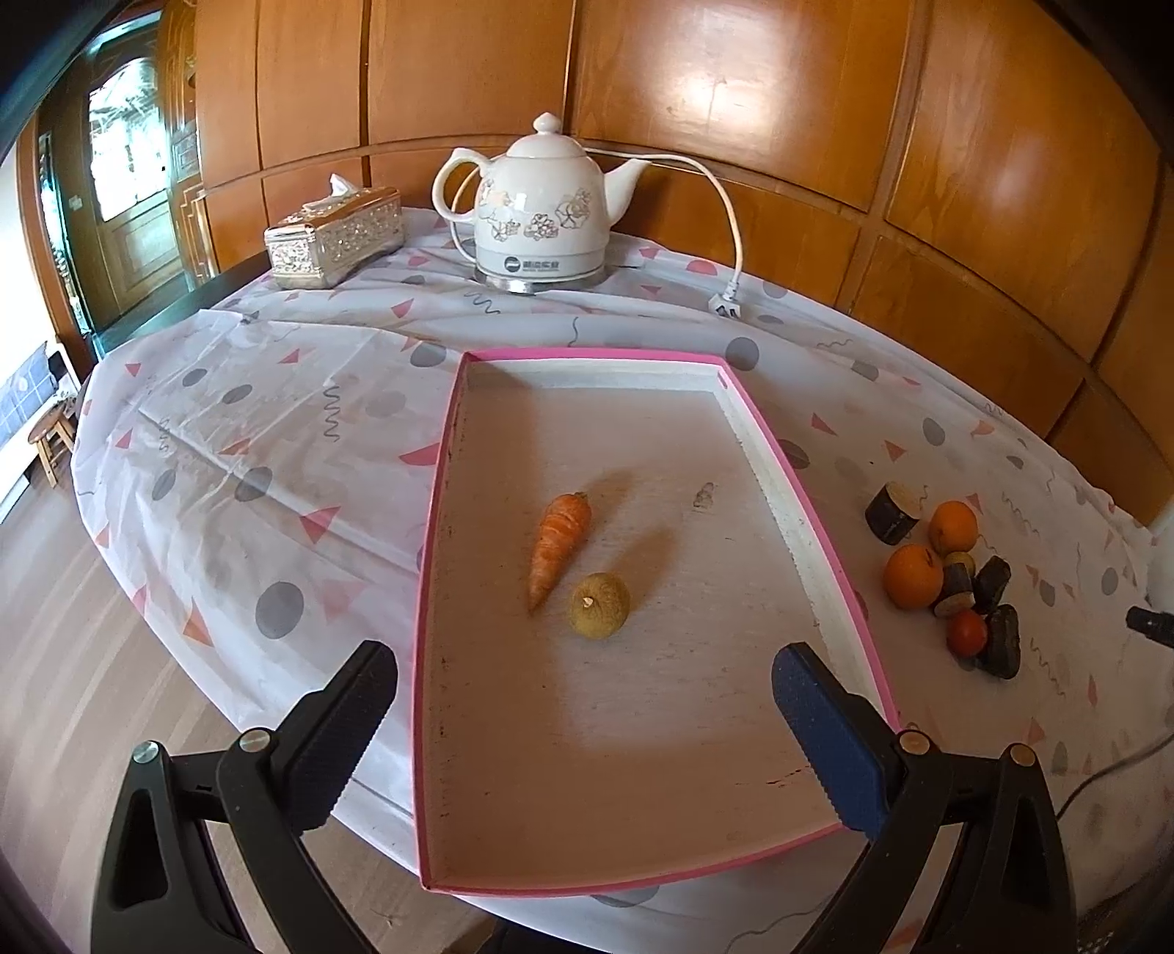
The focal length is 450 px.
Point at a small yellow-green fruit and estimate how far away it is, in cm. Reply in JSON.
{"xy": [600, 605], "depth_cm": 18.2}
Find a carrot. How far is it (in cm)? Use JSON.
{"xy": [558, 547], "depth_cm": 20.6}
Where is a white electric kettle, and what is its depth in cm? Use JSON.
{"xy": [540, 212], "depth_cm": 37.0}
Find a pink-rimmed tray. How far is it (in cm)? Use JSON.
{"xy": [800, 505], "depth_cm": 22.5}
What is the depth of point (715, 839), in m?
0.138
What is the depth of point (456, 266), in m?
0.476
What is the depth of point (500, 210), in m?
0.376
